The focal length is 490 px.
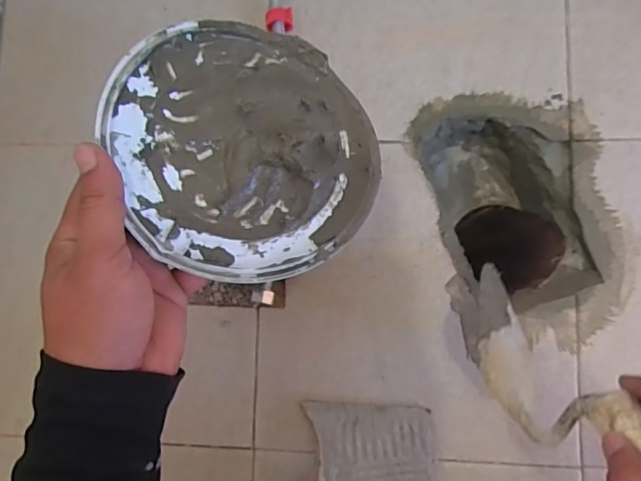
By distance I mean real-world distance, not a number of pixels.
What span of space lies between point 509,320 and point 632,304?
0.432 feet

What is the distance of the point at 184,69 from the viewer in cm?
29.9

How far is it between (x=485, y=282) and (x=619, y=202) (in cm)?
16.4

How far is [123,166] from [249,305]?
0.784 feet

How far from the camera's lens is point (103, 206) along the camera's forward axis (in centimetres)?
24.5

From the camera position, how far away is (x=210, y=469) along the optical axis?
0.465 meters

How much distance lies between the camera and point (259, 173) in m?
0.296

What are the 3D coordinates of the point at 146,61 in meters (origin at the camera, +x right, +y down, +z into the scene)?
(-0.102, -0.105, 0.288)

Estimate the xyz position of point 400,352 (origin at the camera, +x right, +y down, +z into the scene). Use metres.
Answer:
(0.075, 0.105, 0.460)

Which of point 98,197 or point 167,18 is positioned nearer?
point 98,197

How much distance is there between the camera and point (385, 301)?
46.7 centimetres

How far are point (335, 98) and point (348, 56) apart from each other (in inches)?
7.29

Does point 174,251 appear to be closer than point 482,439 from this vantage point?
Yes

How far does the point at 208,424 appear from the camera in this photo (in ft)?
1.539

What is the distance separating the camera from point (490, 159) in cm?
53.1

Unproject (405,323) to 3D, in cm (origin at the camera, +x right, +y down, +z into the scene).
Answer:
(8.0, 7.8, 46.2)

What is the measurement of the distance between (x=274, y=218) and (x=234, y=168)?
0.124 ft

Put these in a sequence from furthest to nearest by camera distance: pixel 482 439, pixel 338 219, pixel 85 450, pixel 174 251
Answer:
1. pixel 482 439
2. pixel 338 219
3. pixel 174 251
4. pixel 85 450

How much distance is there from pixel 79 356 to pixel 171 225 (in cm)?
8.6

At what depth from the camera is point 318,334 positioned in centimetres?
47.4

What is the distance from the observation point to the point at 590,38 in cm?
47.7

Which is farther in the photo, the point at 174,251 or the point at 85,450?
the point at 174,251

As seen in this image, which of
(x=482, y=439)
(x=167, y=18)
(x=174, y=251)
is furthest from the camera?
(x=167, y=18)
